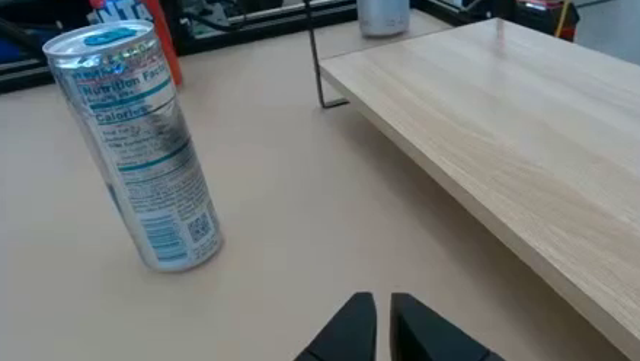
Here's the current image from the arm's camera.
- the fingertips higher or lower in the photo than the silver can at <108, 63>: lower
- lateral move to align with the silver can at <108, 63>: left 11.6 cm
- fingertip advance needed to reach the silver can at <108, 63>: 12.9 cm
